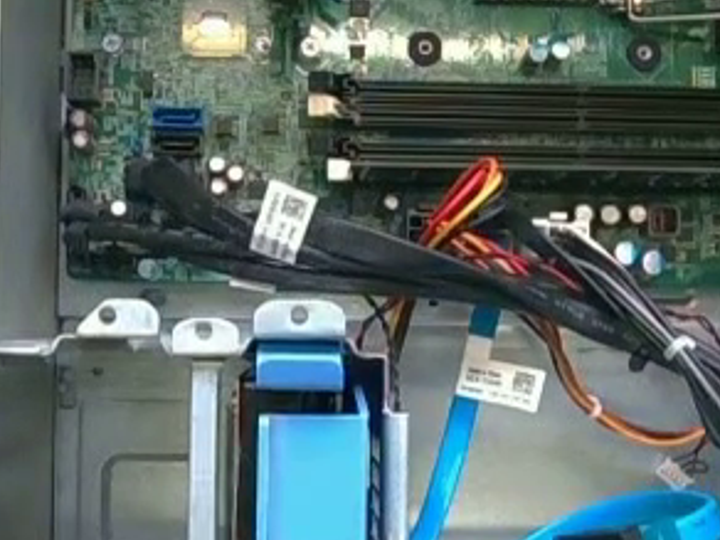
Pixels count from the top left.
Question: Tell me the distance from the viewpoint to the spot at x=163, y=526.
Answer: 33.0 cm

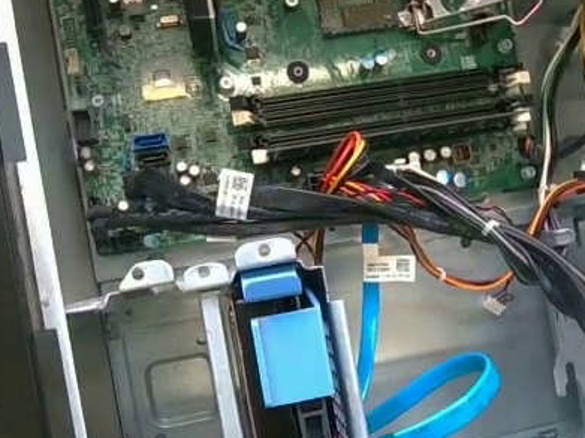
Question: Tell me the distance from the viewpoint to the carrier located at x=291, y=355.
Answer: 17.0 cm

